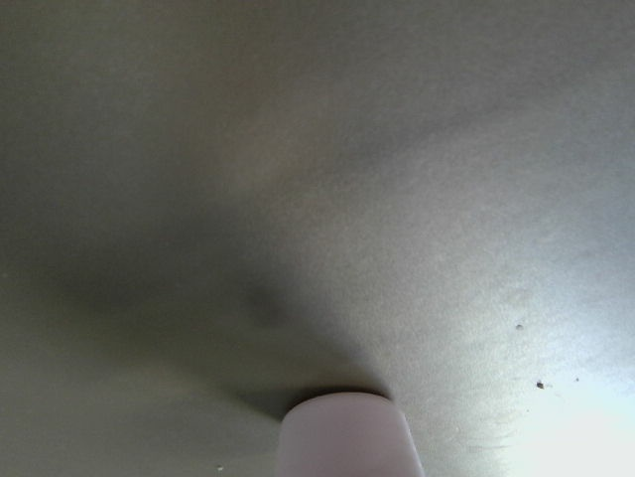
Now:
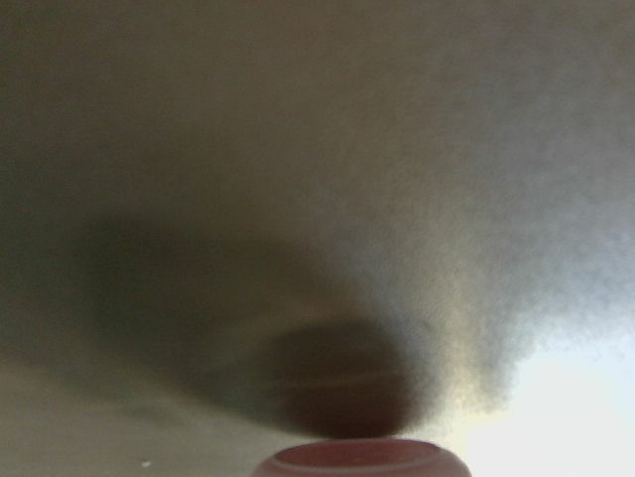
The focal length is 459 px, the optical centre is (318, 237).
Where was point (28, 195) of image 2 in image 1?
[183, 321]
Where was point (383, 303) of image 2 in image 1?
[328, 345]
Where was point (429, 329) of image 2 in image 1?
[354, 355]
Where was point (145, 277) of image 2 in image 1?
[224, 346]
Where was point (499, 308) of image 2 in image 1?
[380, 341]
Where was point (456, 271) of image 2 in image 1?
[352, 328]
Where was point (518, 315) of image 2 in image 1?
[391, 344]
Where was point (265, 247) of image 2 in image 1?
[271, 329]
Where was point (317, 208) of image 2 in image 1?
[288, 313]
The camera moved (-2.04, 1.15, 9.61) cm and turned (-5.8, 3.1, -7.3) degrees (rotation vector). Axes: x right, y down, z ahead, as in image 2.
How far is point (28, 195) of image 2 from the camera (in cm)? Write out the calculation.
In image 1: (183, 321)
Lens distortion: small
Corrected for the turn = (183, 321) rotated by (5.8, -3.1, 7.3) degrees = (151, 255)
Shift in x = 151 − 28 = 123 px
Pixels from centre = 151 − 318 = -167 px
Depth = (focal length × move right − pixels from centre × move ahead) / shift = (459 × (-2.04) − (-167) × 9.61) / 123 = (-936.36 − (-1604.87)) / 123 = 668.51 / 123 = 5.4 cm
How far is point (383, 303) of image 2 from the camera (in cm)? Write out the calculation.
In image 1: (328, 345)
Lens distortion: small
Corrected for the turn = (328, 345) rotated by (5.8, -3.1, 7.3) degrees = (293, 296)
Shift in x = 293 − 383 = -90 px
Pixels from centre = 293 − 318 = -25 px
Depth = (focal length × move right − pixels from centre × move ahead) / shift = (459 × (-2.04) − (-25) × 9.61) / (-90) = (-936.36 − (-240.25)) / (-90) = -696.11 / (-90) = 7.7 cm
